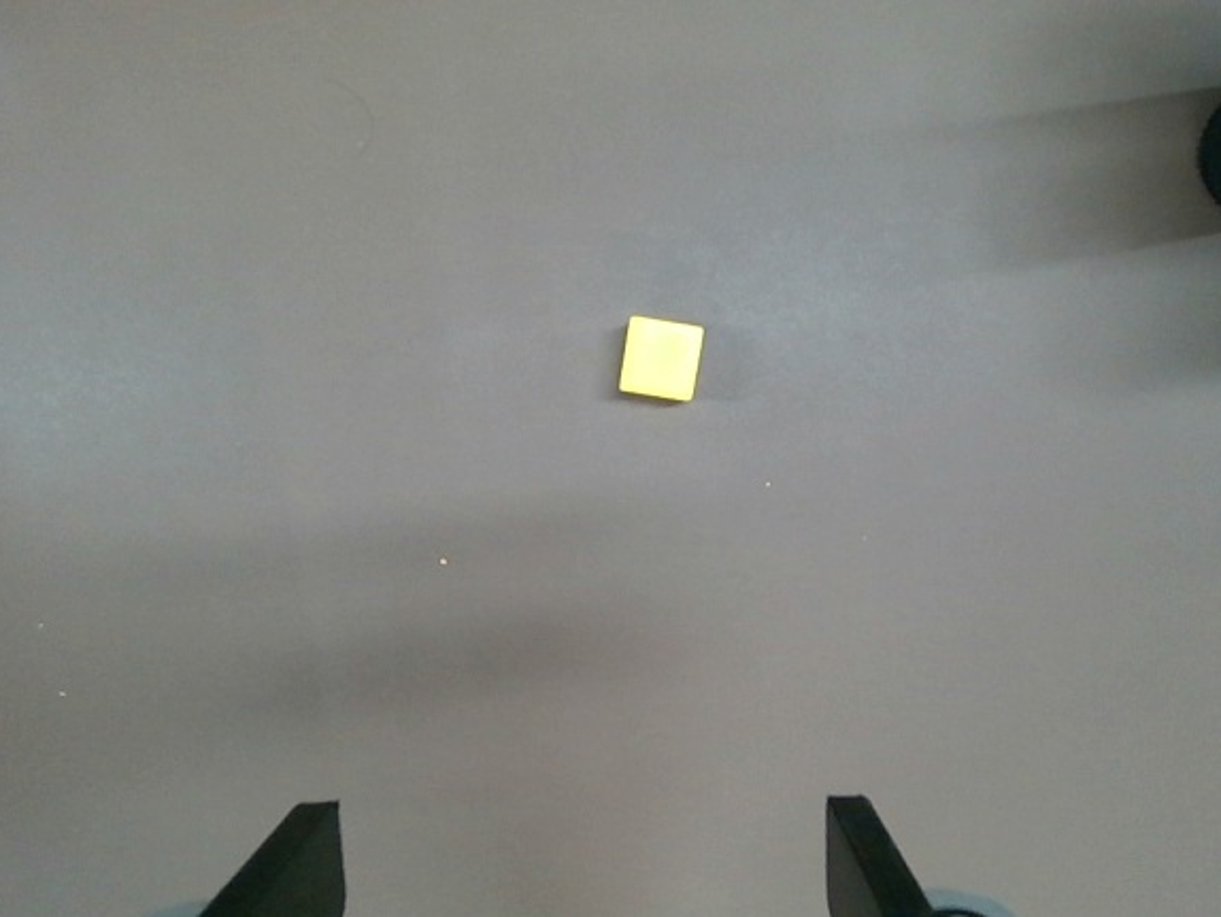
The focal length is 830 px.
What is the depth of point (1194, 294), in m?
0.577
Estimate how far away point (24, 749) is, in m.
0.636
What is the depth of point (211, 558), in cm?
61.2
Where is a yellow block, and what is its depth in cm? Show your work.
Location: (660, 367)
Edge pixels: (623, 353), (699, 365)
Size in the image = sqrt((699 - 623)^2 + (365 - 353)^2) = 77 px
Real size: about 5.0 cm
Distance from the camera = focal length * real size / size in the image = 830 * 5.0 / 77 = 53.9 cm
